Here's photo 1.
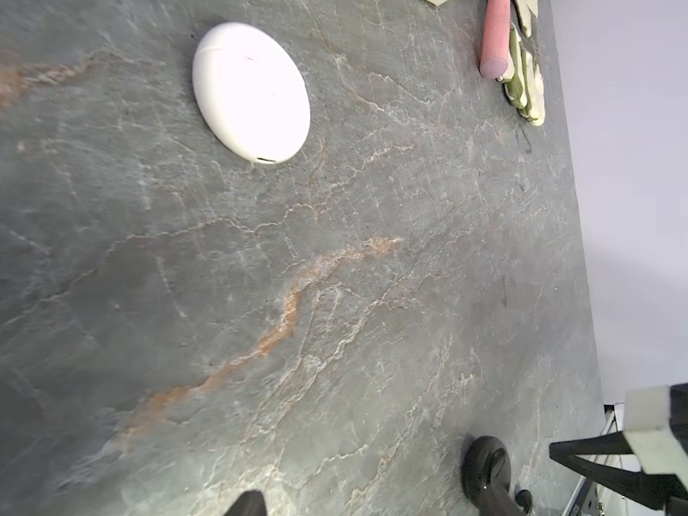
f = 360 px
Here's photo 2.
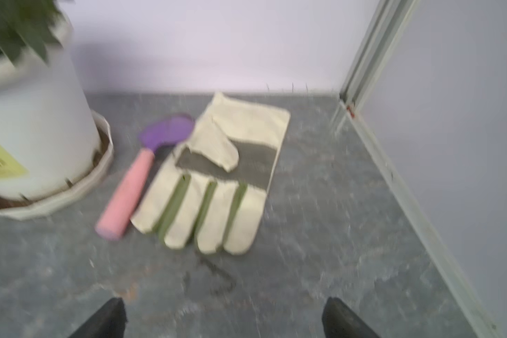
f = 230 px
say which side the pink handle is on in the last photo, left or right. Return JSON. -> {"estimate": "left"}
